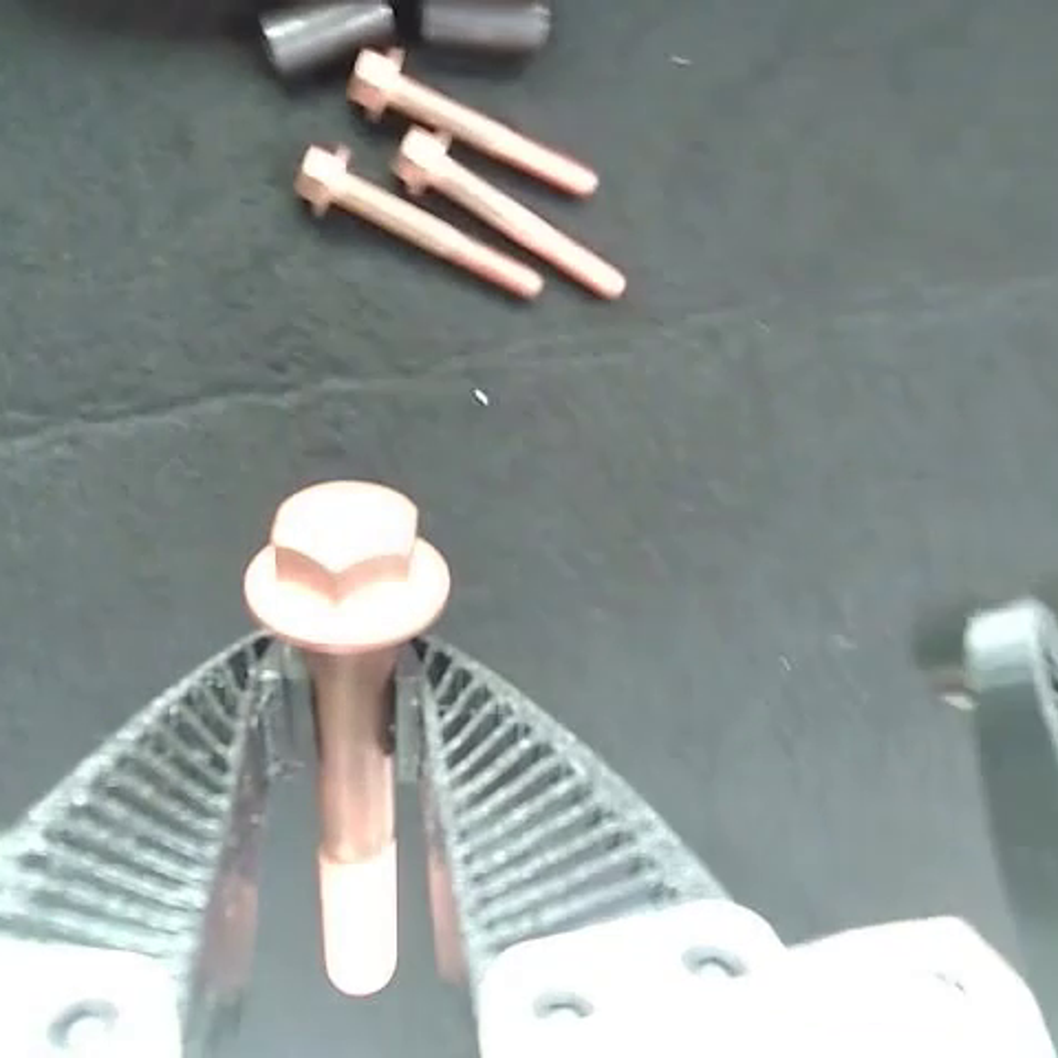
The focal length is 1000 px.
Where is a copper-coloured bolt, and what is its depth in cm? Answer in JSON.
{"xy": [424, 166], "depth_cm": 28.1}
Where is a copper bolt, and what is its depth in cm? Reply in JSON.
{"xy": [380, 87], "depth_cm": 27.4}
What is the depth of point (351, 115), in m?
0.296
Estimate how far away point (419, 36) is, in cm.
29.0
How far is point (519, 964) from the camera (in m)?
0.077
